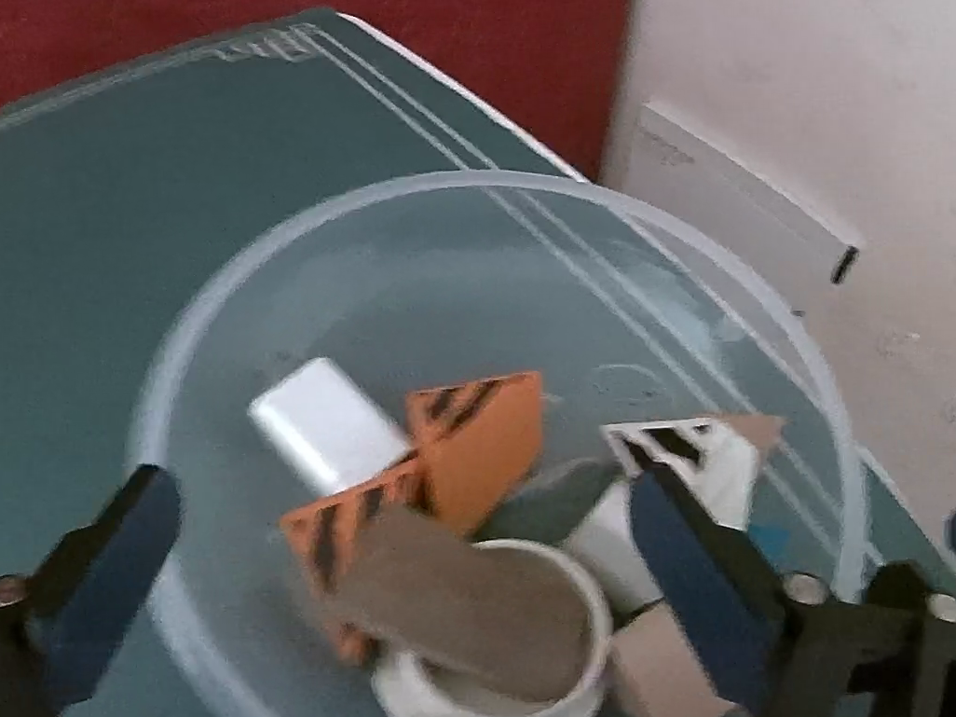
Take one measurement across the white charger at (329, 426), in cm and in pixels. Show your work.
True span ~ 3.1 cm
Edges: (287, 463), (367, 395)
Apparent span = sqrt((367 - 287)**2 + (463 - 395)**2) = 105 px
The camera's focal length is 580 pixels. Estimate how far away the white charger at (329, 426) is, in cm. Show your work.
Depth = focal length * true span / apparent span = 580 * 3.1 / 105 = 17.1 cm
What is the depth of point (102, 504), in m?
0.163
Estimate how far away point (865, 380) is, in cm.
62.4
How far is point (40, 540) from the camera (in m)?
0.151
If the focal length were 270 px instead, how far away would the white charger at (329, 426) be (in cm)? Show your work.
Depth = focal length * true span / apparent span = 270 * 3.1 / 105 = 8.0 cm
